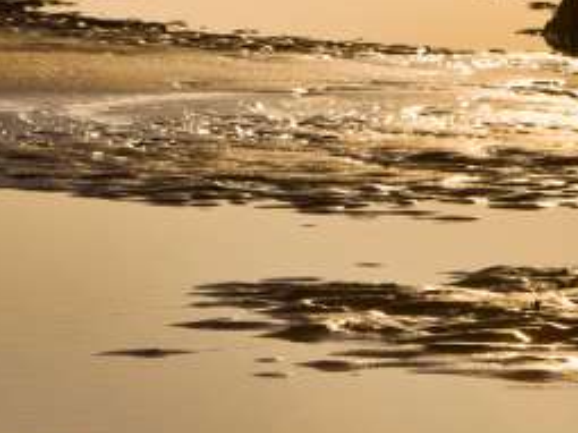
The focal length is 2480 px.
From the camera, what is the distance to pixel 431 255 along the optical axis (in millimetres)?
22046

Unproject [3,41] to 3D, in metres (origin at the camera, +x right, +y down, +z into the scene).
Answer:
(-4.89, -2.99, 42.77)

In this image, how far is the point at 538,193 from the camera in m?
25.9

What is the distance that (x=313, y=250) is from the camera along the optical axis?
73.7 ft

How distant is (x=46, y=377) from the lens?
1750 centimetres

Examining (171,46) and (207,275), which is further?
(171,46)

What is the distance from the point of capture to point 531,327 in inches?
741

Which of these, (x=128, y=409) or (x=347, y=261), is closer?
(x=128, y=409)

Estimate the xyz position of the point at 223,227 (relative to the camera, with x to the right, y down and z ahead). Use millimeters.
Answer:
(-634, 109, 24017)

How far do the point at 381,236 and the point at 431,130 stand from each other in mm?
7809

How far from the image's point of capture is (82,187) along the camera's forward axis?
26766 millimetres

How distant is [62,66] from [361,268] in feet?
59.7

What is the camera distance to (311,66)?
3849 cm

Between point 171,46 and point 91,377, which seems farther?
point 171,46

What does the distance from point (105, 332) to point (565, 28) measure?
24279 mm

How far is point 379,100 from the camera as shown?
111ft

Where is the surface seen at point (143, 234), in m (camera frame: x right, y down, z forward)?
(-1.38, 0.17, 23.70)

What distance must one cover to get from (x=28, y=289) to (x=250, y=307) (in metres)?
2.06

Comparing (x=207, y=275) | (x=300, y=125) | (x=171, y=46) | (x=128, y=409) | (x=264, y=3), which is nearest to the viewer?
(x=128, y=409)

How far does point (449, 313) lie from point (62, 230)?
19.2 ft

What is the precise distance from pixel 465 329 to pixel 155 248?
16.0 ft

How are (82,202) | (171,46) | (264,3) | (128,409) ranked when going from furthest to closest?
(264,3) > (171,46) > (82,202) > (128,409)

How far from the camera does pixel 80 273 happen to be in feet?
71.0
